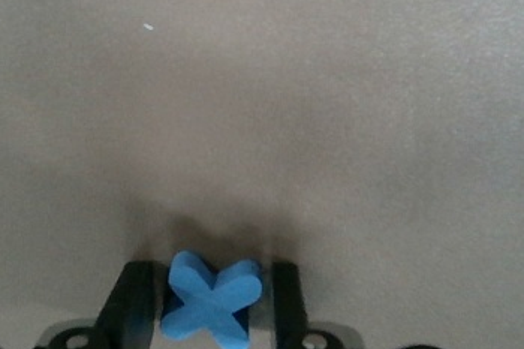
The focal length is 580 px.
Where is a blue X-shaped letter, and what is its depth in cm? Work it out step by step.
Pixel: (205, 300)
Edges: (171, 297), (248, 308)
Size in pixels = sqrt((248 - 171)**2 + (308 - 297)**2) = 78 px
True size ~ 2.1 cm
Distance from the camera = focal length * true size / size in pixels = 580 * 2.1 / 78 = 15.6 cm
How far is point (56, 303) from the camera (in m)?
0.158
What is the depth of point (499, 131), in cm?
14.5
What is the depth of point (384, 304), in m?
0.156
